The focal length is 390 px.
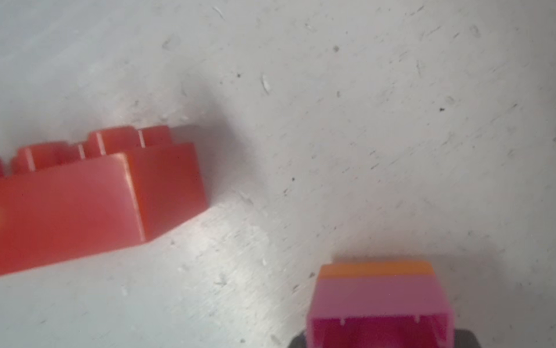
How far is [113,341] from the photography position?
12.5 centimetres

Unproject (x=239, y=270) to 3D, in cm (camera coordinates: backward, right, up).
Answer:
(-11.7, -0.9, -2.5)

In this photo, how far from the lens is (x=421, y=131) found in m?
0.103

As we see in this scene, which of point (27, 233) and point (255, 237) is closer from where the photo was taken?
point (27, 233)

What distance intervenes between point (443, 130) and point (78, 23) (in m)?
0.103

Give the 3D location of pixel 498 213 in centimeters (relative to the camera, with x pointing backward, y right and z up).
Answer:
(-10.3, 6.3, -1.1)

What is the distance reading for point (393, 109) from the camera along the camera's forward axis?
0.103 m

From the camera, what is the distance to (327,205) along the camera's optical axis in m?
0.110

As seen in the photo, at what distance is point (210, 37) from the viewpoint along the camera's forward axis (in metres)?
0.108

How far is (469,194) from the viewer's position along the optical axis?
4.08 inches

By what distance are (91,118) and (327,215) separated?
6.9 cm

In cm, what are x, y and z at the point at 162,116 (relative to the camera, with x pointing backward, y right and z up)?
(-11.3, -3.0, 1.5)

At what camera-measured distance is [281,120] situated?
108mm

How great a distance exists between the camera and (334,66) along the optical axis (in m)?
0.104

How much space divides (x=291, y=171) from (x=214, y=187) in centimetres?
2.2

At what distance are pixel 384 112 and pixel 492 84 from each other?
31 millimetres

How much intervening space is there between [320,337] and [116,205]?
0.161ft

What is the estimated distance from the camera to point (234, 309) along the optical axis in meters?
0.118

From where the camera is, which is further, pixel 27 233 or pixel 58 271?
pixel 58 271

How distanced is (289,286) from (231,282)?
16mm
